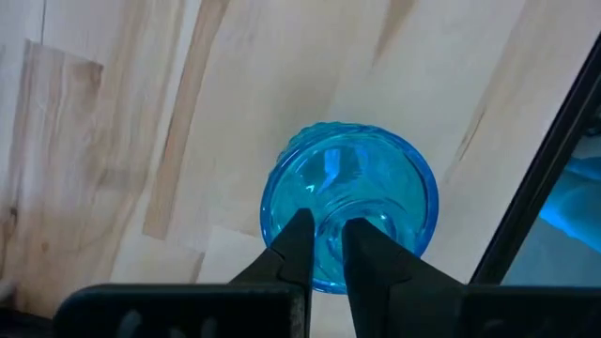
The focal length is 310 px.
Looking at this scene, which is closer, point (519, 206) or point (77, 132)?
point (77, 132)

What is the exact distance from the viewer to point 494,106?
19.1 cm

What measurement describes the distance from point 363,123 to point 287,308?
167 millimetres

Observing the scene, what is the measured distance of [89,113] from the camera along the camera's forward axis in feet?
0.60

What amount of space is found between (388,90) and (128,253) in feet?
0.66

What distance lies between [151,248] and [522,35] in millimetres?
272

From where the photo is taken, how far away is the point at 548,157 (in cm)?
20.1

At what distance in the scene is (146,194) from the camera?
0.643 ft

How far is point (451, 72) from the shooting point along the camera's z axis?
185 millimetres

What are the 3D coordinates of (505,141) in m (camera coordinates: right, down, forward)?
(0.133, -0.020, 0.197)

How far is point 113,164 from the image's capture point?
0.19 meters

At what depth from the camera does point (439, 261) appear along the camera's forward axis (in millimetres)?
216

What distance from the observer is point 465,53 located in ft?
0.60

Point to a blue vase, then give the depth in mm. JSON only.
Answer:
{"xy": [349, 201], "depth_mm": 102}

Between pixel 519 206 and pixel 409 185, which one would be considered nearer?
pixel 409 185

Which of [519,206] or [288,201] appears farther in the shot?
[519,206]

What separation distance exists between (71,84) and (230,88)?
0.09m

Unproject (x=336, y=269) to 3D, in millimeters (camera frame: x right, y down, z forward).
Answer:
(11, 33, 102)
